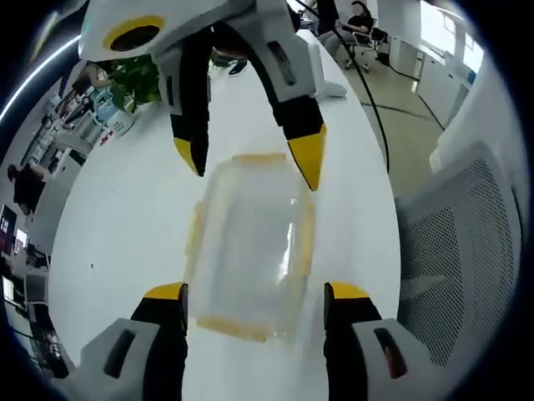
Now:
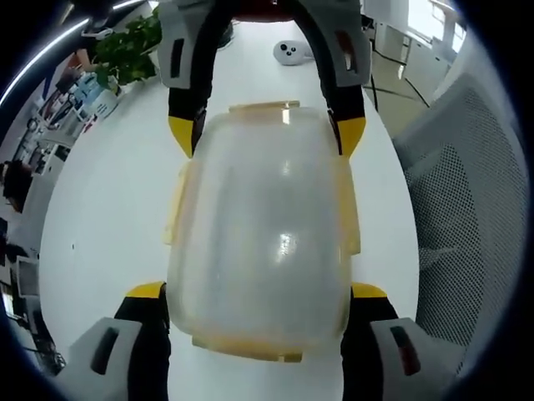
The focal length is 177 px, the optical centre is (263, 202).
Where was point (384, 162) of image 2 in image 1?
[383, 226]
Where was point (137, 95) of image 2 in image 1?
[154, 116]
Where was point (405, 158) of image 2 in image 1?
[404, 216]
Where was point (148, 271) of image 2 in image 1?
hidden
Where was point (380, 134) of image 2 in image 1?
[384, 195]
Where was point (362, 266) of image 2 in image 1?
hidden
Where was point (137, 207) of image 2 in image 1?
[158, 247]
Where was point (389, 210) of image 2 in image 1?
[378, 274]
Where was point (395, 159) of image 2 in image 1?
[394, 222]
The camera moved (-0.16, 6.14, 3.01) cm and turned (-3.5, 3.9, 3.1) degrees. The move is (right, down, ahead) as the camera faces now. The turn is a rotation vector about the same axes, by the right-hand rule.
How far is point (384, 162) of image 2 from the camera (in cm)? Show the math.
In image 1: (383, 226)
Lens distortion: too large to triangulate
Depth ≈ 17.8 cm
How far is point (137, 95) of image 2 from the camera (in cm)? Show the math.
In image 1: (154, 116)
Lens distortion: too large to triangulate
Depth ≈ 40.4 cm
